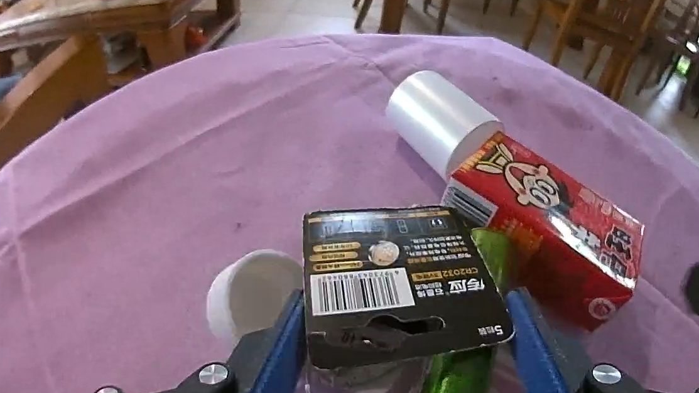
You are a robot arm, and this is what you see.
Between the black battery card at (x=403, y=282) and the purple desk at (x=152, y=162), which is nearer the lens? The black battery card.
How far is the red carton at (x=554, y=238) from where the picture was taken (centimeters)? 14.2 cm.
Planning a pinch grasp: is the black battery card at (x=403, y=282) narrower than the 2.9 cm finger gap? Return a boolean. False
I'd like to know the distance between the red carton at (x=554, y=238) and the black battery card at (x=403, y=282). Answer in centimeters. 6.5 cm.
